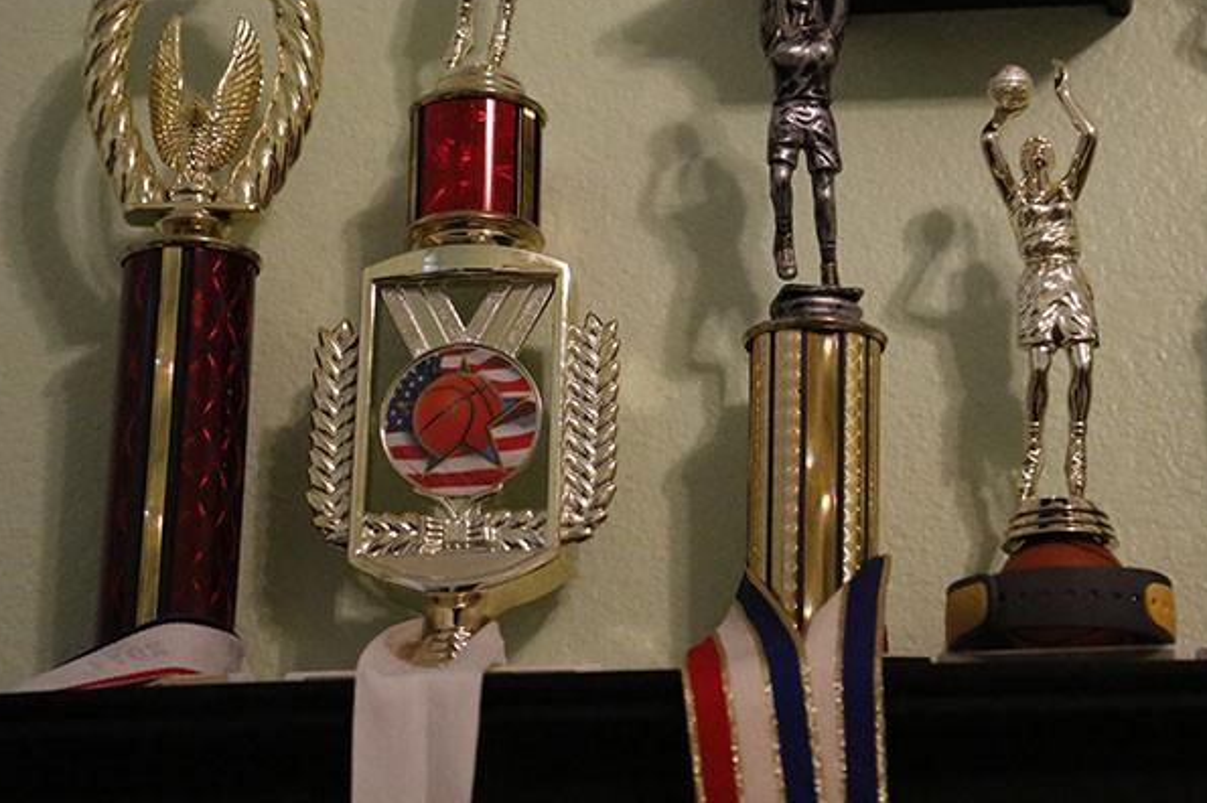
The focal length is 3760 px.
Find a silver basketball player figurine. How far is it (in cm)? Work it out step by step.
Location: (1049, 268)
Opposite edges: (1029, 74), (1074, 499)
Size in pixels = sqrt((1074 - 1029)^2 + (499 - 74)^2) = 427 px
Physical size: about 13.9 cm
Distance from the camera = focal length * physical size / size in pixels = 3760 * 13.9 / 427 = 122.4 cm
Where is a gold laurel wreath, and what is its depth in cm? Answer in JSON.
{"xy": [289, 59], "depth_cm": 128.5}
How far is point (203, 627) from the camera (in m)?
1.198
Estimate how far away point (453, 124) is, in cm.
124.5
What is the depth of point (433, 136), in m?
1.247
